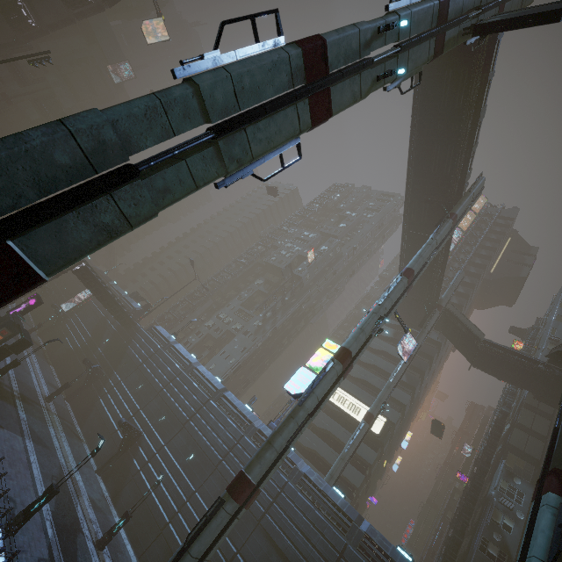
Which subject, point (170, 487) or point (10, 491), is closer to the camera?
point (10, 491)

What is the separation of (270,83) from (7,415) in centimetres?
3105

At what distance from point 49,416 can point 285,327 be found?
42.5m

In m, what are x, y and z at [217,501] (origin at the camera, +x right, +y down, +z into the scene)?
(-2.92, 10.12, 12.88)

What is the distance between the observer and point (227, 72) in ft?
20.7

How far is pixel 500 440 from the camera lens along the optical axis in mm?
36469

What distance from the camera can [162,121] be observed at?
568 cm

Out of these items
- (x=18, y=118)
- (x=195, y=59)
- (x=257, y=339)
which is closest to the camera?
(x=195, y=59)

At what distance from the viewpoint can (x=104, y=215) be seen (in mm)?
5453

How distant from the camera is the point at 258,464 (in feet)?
46.8

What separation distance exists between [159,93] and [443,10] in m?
13.7

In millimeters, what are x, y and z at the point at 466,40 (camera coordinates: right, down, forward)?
(10255, -13261, 15516)

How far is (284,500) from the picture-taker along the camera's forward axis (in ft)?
76.6

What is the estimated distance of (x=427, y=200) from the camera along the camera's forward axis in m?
30.7

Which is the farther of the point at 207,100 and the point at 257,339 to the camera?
the point at 257,339

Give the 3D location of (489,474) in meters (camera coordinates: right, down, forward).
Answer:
(23.67, 21.97, 31.89)

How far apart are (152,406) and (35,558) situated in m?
17.8

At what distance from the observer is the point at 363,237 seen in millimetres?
71875

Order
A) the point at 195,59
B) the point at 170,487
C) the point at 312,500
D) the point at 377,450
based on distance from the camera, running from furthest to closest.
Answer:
the point at 377,450 → the point at 170,487 → the point at 312,500 → the point at 195,59

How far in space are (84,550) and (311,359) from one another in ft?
64.3

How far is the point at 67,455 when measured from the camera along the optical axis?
84.3ft

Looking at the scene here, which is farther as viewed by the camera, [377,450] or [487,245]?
[487,245]

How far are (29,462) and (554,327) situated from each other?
6180 centimetres
